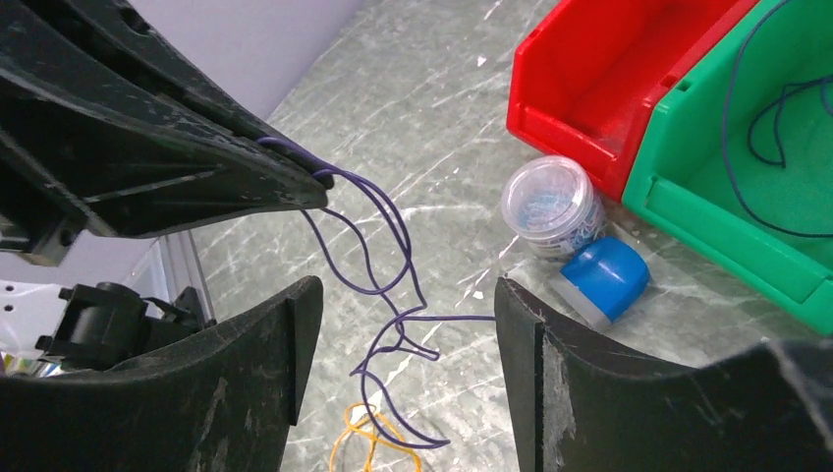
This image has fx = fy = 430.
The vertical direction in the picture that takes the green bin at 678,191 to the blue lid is down.
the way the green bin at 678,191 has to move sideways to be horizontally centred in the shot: left.
